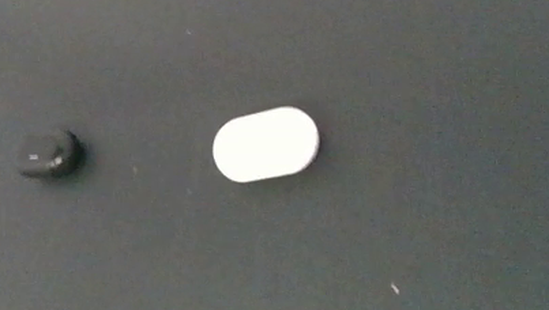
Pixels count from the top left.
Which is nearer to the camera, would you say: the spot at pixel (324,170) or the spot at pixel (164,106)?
spot at pixel (324,170)
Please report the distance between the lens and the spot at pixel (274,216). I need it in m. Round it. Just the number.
0.36
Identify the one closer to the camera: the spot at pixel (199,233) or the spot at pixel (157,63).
spot at pixel (199,233)
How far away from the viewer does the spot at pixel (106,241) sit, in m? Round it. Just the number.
0.41
